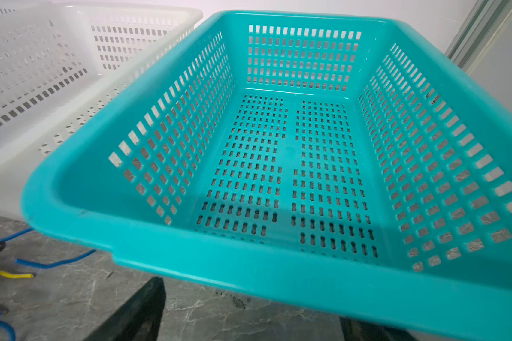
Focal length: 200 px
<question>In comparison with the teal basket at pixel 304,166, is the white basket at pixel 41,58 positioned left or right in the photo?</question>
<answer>Left.</answer>
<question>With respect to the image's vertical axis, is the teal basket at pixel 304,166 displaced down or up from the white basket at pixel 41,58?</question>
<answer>Down.</answer>
